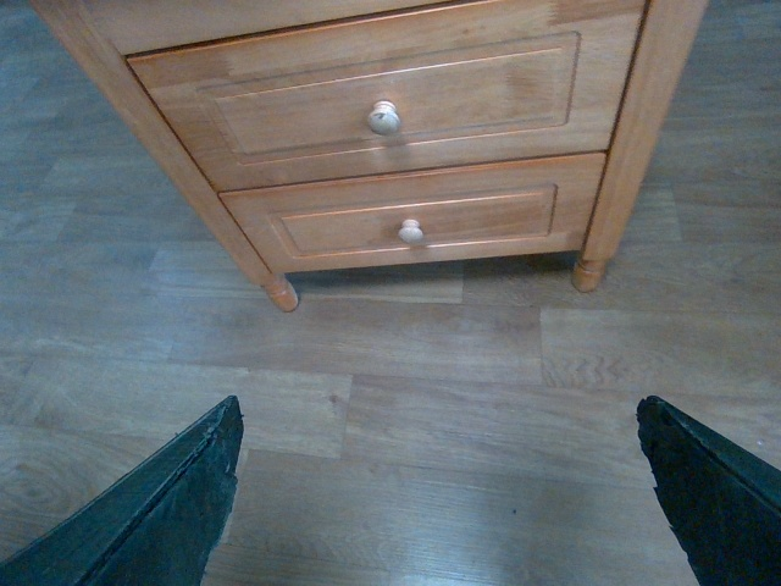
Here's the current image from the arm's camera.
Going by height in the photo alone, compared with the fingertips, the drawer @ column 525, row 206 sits higher.
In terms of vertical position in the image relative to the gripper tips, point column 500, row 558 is further down.
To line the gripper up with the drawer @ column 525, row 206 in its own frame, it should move 4.8 in right and 3.6 in down.
